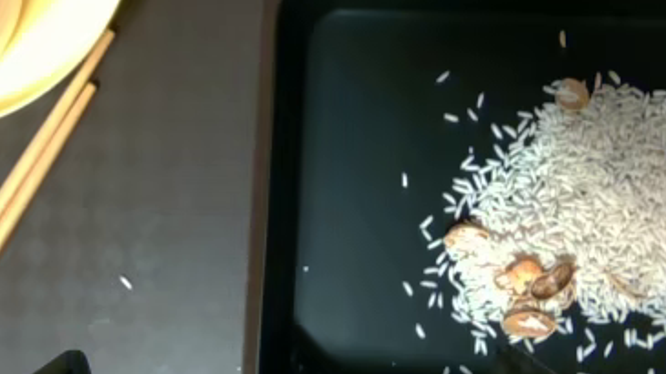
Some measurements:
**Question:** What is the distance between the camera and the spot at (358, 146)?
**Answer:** 10.3 in

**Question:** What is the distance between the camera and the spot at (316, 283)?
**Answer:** 10.3 in

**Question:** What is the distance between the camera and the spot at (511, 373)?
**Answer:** 3.5 in

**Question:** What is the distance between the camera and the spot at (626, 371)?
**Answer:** 10.3 in

